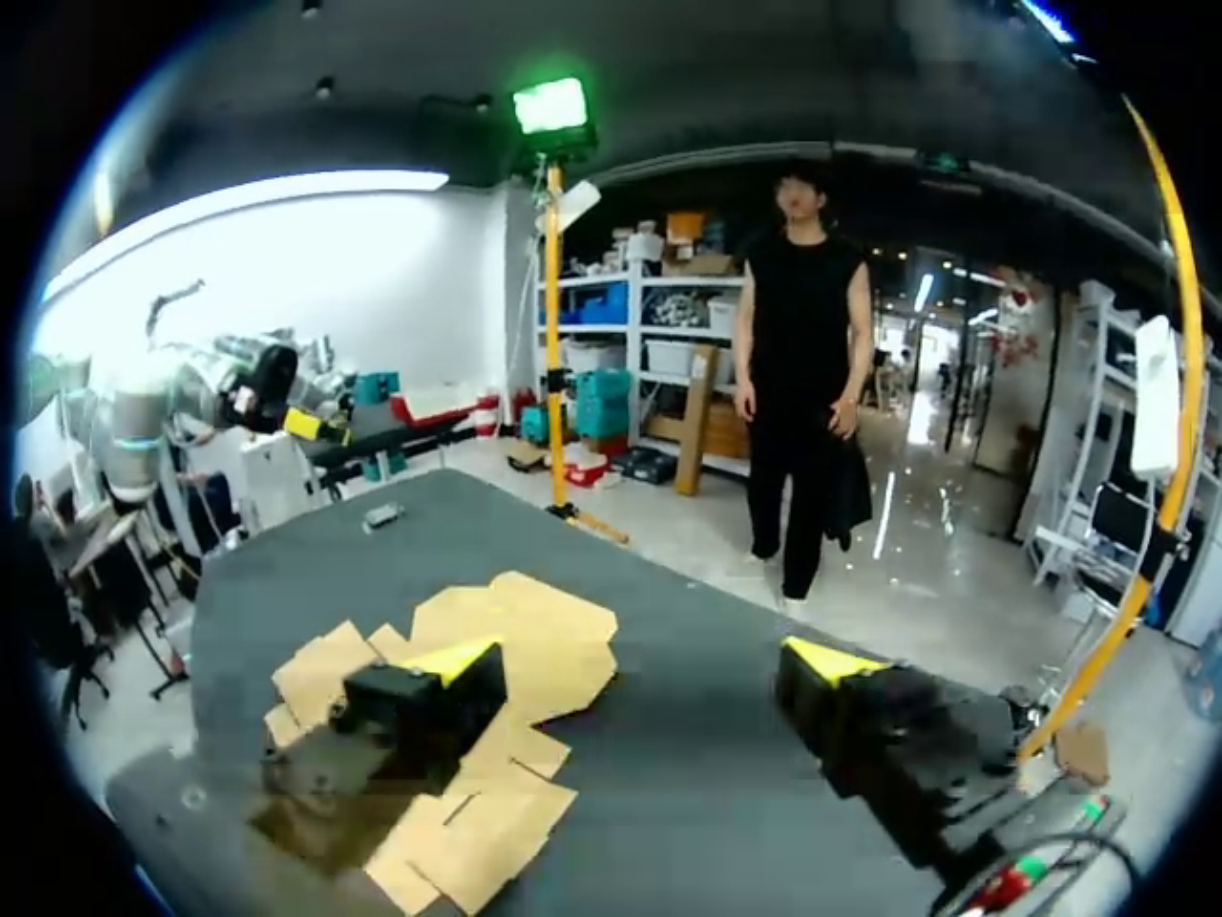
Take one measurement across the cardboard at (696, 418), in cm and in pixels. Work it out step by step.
Real span: about 97.9 cm
Edge pixels: (685, 493), (707, 344)
Span in pixels = sqrt((707 - 685)^2 + (493 - 344)^2) = 151 px
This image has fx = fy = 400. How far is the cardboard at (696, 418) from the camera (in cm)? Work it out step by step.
Depth = focal length * real span / span in pixels = 400 * 97.9 / 151 = 259.3 cm
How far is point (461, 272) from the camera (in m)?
2.96
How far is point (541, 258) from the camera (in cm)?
328.7
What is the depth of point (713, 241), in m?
2.22
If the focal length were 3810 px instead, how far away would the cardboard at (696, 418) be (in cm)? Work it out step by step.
Depth = focal length * real span / span in pixels = 3810 * 97.9 / 151 = 2470.2 cm
